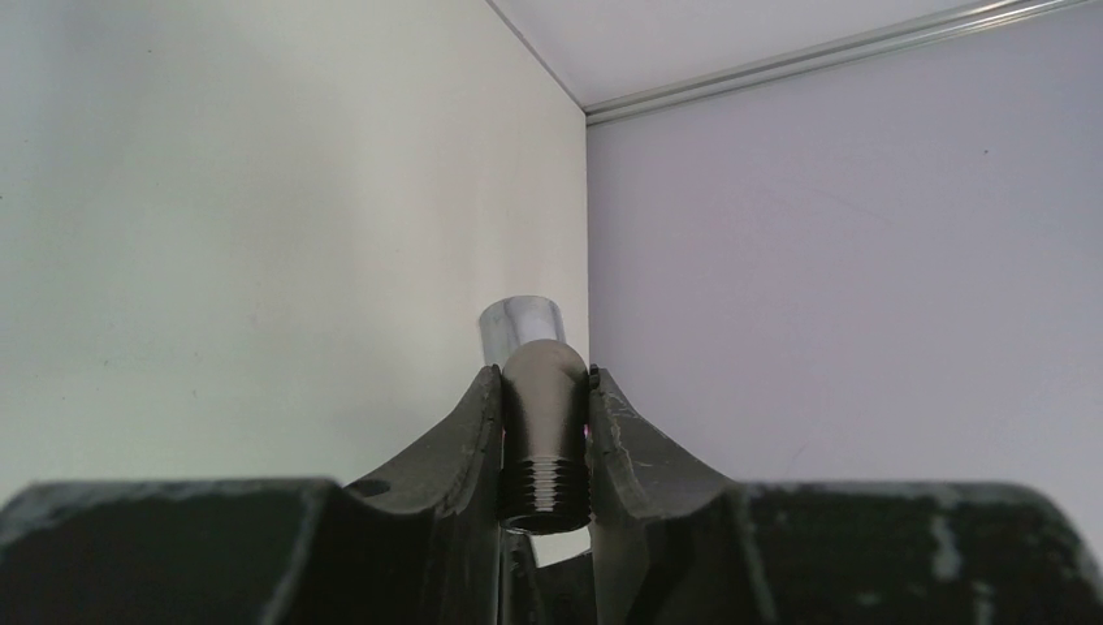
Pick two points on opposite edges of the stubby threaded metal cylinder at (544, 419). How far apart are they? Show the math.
True span ≈ 4.5 cm
Edges: (544, 340), (544, 533)
Span in pixels = 533 - 340 = 193 px
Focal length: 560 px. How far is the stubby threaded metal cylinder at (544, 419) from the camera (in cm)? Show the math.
Distance = focal length * true span / span in pixels = 560 * 4.5 / 193 = 13.1 cm
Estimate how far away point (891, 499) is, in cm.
3.4
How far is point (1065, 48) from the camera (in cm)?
72.9
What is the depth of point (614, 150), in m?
0.991
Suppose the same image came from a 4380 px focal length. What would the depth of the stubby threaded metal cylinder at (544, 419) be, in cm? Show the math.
Distance = focal length * true span / span in pixels = 4380 * 4.5 / 193 = 102.1 cm
